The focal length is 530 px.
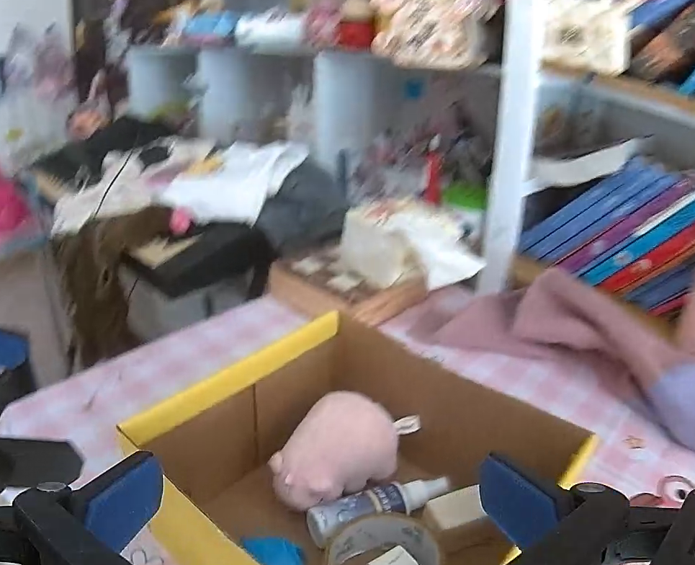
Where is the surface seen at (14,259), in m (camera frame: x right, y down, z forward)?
(-1.672, -0.147, 2.343)

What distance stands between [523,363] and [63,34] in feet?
8.386

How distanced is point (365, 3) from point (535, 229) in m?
0.443

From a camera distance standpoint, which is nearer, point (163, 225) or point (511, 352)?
point (511, 352)

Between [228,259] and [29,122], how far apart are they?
6.795ft

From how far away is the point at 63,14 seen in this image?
2105 millimetres

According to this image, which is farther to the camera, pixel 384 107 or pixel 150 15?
pixel 150 15

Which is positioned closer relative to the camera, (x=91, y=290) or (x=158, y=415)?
(x=158, y=415)

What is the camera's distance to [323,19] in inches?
34.30

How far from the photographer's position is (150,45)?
1.315 m

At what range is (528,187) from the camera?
26.39 inches

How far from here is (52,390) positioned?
0.510 metres

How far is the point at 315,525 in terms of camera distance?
0.356m

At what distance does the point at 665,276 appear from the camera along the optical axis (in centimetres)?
61.0

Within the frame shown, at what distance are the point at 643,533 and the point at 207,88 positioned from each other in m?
1.266

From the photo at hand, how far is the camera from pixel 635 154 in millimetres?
624

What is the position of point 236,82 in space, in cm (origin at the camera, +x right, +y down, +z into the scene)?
(-26.0, -48.6, 121.9)

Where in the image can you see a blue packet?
(274, 555)
